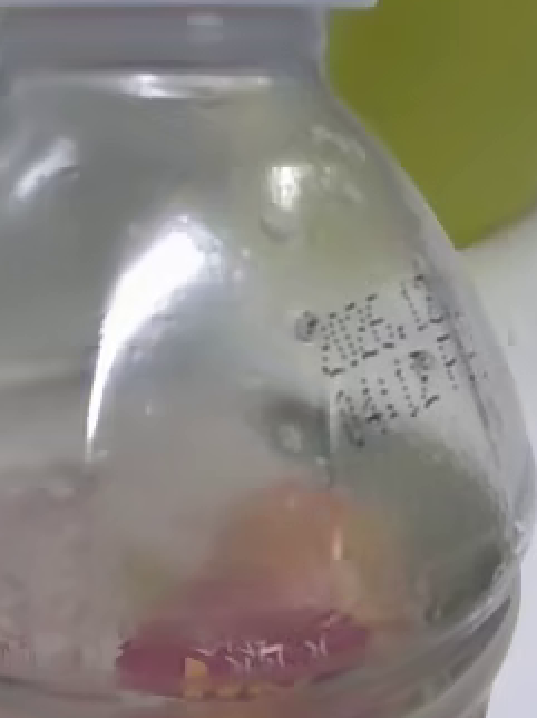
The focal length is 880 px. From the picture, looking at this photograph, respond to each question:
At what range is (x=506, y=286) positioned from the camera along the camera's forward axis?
521mm

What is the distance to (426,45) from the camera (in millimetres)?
397

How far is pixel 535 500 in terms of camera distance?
1.430 ft

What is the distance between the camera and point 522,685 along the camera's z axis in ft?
1.307

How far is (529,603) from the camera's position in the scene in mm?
420

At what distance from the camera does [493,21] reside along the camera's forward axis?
38.1cm

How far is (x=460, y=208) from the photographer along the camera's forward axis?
1.597 feet

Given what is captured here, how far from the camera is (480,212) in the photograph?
49.4 centimetres
